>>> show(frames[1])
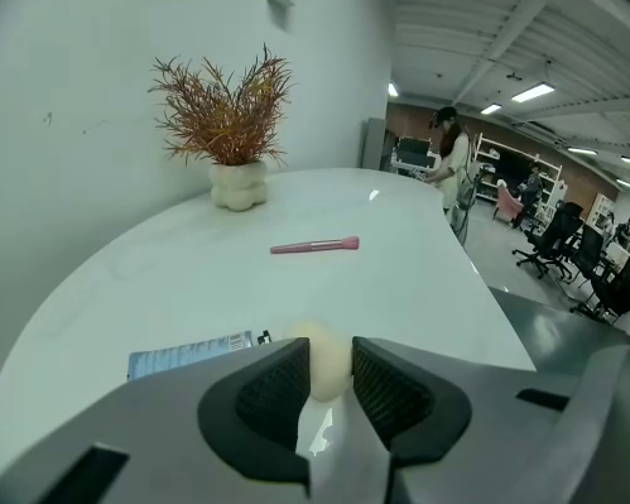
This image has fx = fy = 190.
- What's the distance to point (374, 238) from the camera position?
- 279 millimeters
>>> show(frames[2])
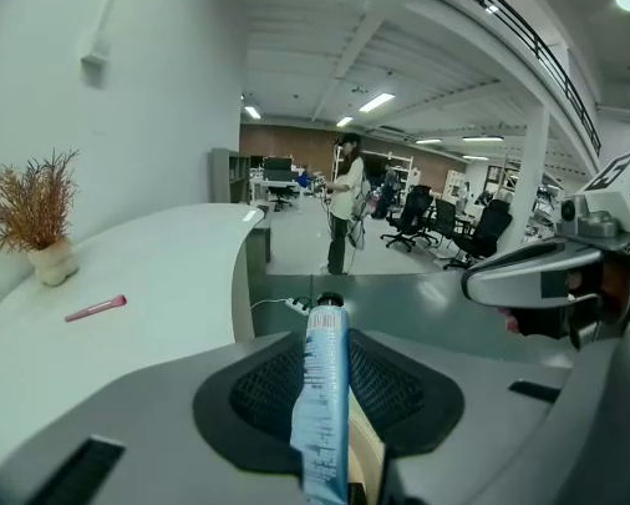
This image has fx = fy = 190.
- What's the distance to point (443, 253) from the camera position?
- 3179 millimeters
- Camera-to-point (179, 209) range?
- 718 millimeters
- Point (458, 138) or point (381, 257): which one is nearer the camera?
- Point (381, 257)
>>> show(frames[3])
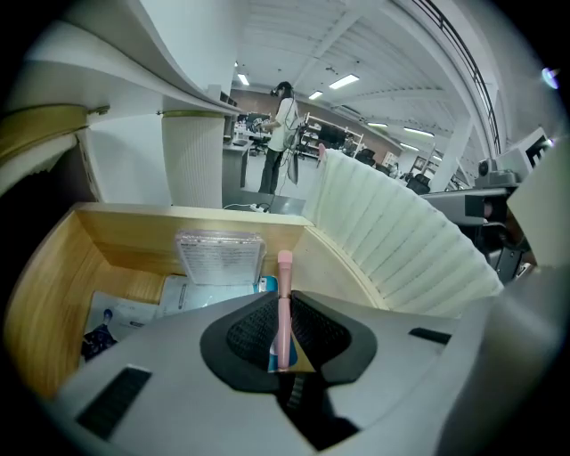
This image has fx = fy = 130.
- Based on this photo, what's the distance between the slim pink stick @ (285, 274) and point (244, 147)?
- 1657 millimeters
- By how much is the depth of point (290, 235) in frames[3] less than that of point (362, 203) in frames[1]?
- 271 millimeters
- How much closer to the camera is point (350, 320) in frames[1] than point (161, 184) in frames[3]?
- 579 millimeters
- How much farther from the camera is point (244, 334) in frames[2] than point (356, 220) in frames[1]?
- 569 millimeters
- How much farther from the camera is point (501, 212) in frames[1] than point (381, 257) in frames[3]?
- 3229 millimeters
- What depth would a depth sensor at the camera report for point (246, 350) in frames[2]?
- 77 millimeters
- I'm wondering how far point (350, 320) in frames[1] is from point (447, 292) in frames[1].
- 124 millimeters
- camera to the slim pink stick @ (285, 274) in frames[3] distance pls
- 128 millimeters
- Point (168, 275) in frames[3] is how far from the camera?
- 138 millimeters
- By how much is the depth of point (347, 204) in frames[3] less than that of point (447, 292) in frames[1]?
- 80 millimeters
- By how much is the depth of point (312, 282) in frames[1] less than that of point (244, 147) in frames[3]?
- 1213 millimeters
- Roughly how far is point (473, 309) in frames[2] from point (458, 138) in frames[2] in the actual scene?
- 5431 millimeters
